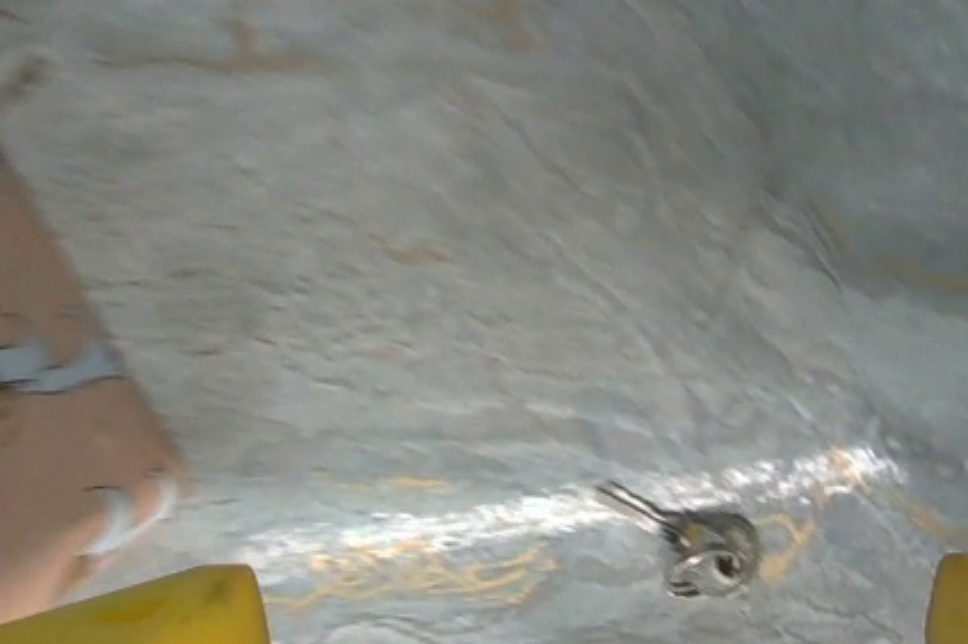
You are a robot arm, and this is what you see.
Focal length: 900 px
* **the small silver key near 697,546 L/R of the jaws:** Right.
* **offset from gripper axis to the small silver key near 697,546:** Right 0.8 in, down 2.1 in.
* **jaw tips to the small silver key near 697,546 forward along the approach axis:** 2.5 in.
